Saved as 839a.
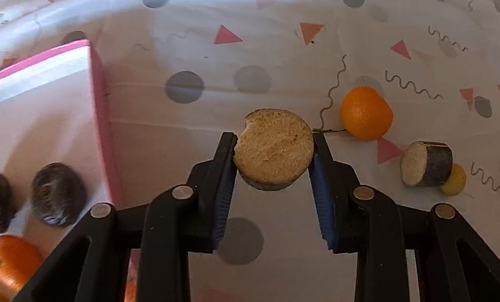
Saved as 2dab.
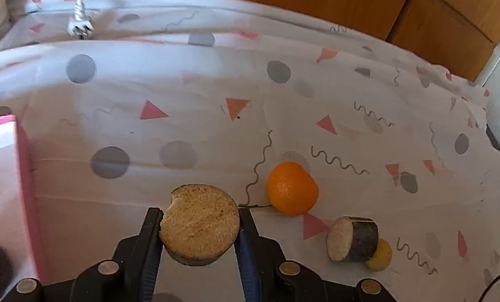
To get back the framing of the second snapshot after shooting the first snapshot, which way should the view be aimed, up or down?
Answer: Up
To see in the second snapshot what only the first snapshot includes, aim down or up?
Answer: Down
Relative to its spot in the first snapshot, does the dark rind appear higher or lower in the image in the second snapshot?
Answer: Lower
